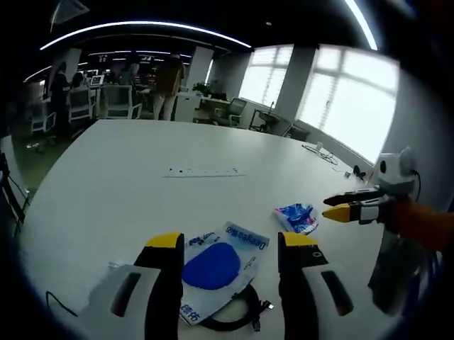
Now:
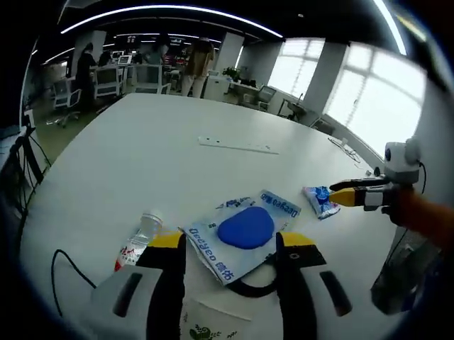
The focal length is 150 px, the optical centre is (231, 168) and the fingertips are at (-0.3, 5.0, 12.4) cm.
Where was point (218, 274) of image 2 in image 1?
[185, 316]
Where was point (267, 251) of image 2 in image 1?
[233, 290]
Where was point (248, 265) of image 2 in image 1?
[214, 306]
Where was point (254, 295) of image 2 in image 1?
[227, 329]
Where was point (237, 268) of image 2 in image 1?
[203, 309]
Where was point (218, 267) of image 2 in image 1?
[183, 310]
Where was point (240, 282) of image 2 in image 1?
[211, 319]
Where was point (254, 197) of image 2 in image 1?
[218, 232]
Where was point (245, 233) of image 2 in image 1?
[210, 273]
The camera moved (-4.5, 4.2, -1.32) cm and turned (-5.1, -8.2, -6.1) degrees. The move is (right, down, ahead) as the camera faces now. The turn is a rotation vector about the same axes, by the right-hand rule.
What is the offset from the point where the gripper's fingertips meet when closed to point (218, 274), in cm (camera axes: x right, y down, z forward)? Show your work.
In image 1: (185, 316)
Lens distortion: too large to triangulate
Depth ≈ 14.9 cm
Right of the camera ≈ -1.5 cm
Down from the camera ≈ 13.0 cm
From the fingertips = (right, down, depth) - fingertips = (-1.5, 13.0, 14.9) - (-0.3, 5.0, 12.4) = (-1.2, 8.0, 2.5) cm
Between the fingers? no
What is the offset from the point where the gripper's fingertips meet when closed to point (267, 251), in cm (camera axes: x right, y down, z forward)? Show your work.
In image 1: (233, 290)
Lens distortion: too large to triangulate
Depth ≈ 19.7 cm
Right of the camera ≈ 5.6 cm
Down from the camera ≈ 12.5 cm
From the fingertips = (right, down, depth) - fingertips = (5.6, 12.5, 19.7) - (-0.3, 5.0, 12.4) = (5.9, 7.5, 7.3) cm
Between the fingers? no
